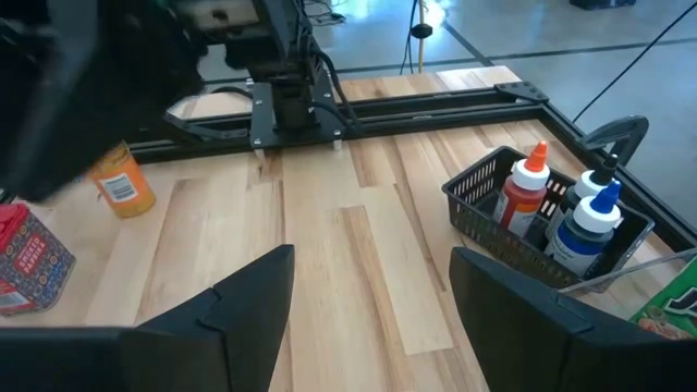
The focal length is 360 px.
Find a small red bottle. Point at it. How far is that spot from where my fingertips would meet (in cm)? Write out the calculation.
Where the fingertips would meet: pixel (380, 258), depth ≈ 10.9 cm
Small red bottle: pixel (524, 191), depth ≈ 30.1 cm
Ahead = object depth - fingertip depth = 30.1 - 10.9 = 19.2 cm
Right of the fingertips ≈ 14.2 cm
Down from the fingertips ≈ -2.4 cm
Distance = sqrt(ahead^2 + right^2 + down^2) = sqrt(19.2^2 + 14.2^2 + (-2.4)^2) = 24.0 cm
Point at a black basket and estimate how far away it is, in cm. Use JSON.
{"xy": [473, 190], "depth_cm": 38.7}
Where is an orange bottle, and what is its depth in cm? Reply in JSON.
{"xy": [117, 178], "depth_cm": 37.2}
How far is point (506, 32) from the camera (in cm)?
307.4
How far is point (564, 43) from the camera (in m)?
2.877
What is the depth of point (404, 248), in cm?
36.4
